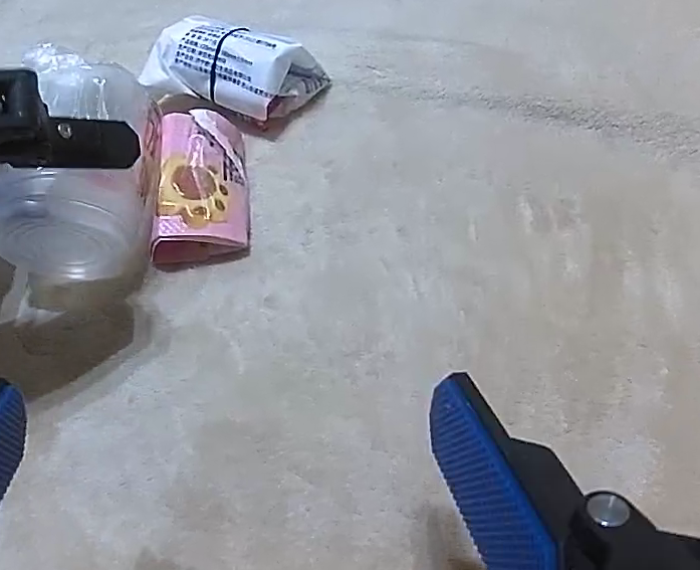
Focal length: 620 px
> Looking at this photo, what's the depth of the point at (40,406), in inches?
8.6 in
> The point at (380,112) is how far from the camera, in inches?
10.5 in
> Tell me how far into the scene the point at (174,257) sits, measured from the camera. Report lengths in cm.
24.7 cm
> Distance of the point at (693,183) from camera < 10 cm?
no
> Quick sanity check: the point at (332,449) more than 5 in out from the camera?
yes
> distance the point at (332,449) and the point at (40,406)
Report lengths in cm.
11.8 cm
